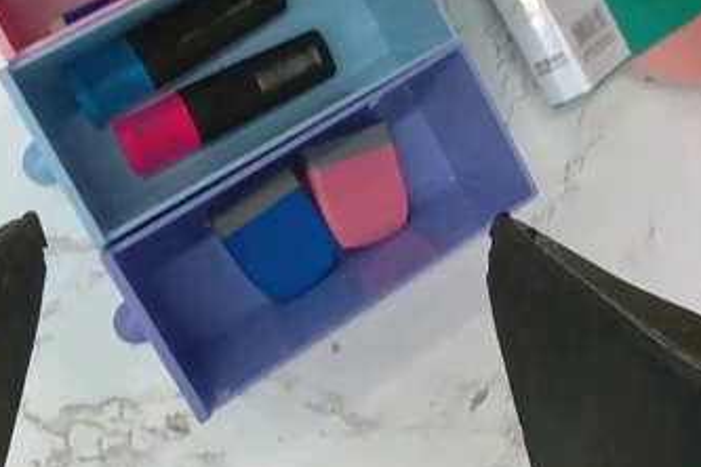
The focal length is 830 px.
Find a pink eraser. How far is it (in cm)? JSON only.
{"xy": [356, 192], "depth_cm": 37.5}
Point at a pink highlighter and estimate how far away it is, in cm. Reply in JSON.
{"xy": [226, 97], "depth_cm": 36.9}
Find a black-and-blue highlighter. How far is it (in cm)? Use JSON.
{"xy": [184, 34], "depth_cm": 36.6}
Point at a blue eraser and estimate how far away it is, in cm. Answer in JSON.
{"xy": [274, 236], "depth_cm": 36.6}
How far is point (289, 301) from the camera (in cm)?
37.5
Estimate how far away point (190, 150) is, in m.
0.370
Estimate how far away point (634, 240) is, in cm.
43.5
